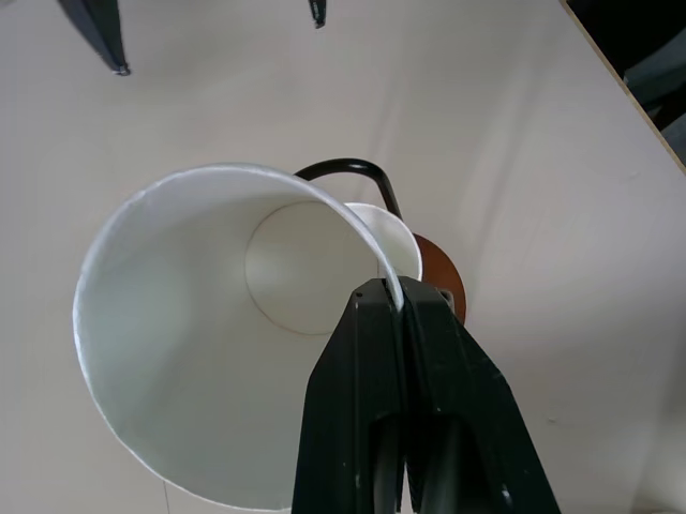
Input: what is distance of the spot at pixel (149, 378) to the camera
Measure in m.
Output: Roughly 0.105 m.
Input: i need the depth for the spot at pixel (667, 384)
Measure in m.
Output: Roughly 0.246 m.
Input: distance from camera to the spot at pixel (399, 86) in m?
Output: Roughly 0.329 m.
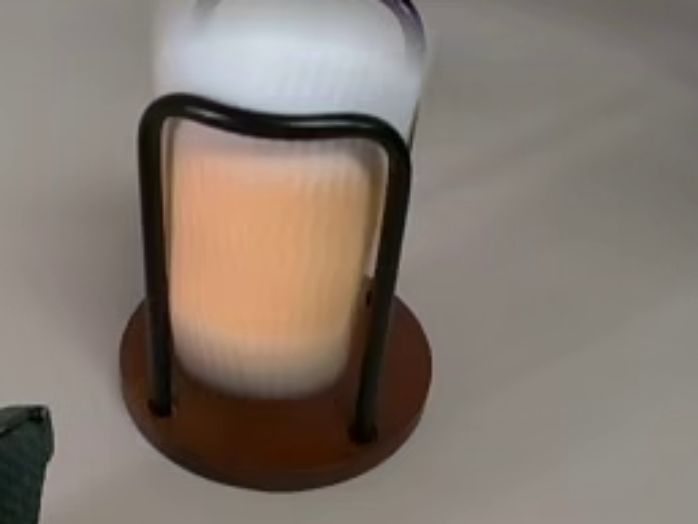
Input: what is distance of the spot at pixel (607, 473) to the camera
Measure in m.
Output: Roughly 0.345 m.
Input: i need the depth for the spot at pixel (145, 123)
Measure in m.
Output: Roughly 0.271 m.
Input: distance from camera to the spot at pixel (522, 446) in m?
Output: Roughly 0.351 m.
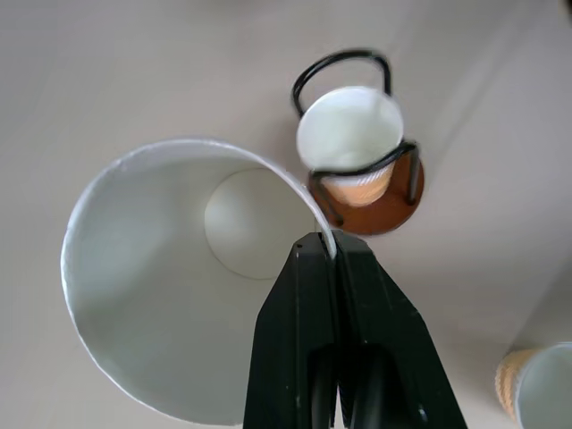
Input: what is distance of the spot at pixel (221, 258) to the camera
Measure in m.
Output: Roughly 0.164 m.
Input: i need the depth for the spot at pixel (354, 217)
Measure in m.
Output: Roughly 0.313 m.
Input: distance from camera to the spot at pixel (111, 344) in m?
Output: Roughly 0.095 m.
